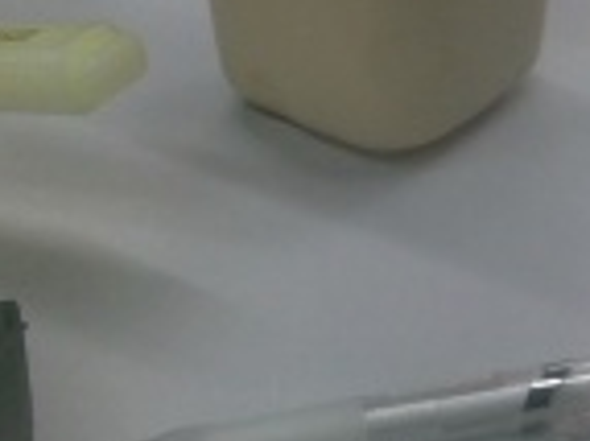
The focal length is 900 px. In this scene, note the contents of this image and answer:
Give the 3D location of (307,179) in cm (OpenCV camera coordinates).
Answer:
(0.4, -1.1, 25.1)

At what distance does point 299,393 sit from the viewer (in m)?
0.187

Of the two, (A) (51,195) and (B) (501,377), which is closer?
(B) (501,377)

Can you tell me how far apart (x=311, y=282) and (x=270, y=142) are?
0.066 meters

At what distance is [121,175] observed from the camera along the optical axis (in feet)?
0.851

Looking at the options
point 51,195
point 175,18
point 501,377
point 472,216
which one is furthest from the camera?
point 175,18

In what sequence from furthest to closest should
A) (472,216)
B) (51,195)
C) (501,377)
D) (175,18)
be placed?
(175,18) > (51,195) > (472,216) > (501,377)

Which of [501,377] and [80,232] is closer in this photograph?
[501,377]

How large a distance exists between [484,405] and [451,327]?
32mm

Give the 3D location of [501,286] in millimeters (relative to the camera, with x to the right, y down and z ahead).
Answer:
(49, 16, 209)

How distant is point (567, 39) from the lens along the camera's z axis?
30.9 cm

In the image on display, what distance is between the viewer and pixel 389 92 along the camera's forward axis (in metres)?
0.234

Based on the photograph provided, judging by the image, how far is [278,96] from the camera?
0.262 metres

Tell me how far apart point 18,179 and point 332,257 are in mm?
98

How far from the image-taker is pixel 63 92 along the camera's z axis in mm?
189

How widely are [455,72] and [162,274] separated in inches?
3.66

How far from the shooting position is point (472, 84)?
0.246 meters

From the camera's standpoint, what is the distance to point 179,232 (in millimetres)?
236

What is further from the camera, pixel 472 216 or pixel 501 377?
pixel 472 216

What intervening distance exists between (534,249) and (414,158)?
0.050 metres

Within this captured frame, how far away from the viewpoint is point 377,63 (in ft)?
0.752

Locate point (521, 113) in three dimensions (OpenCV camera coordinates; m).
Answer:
(0.069, -0.032, 0.271)
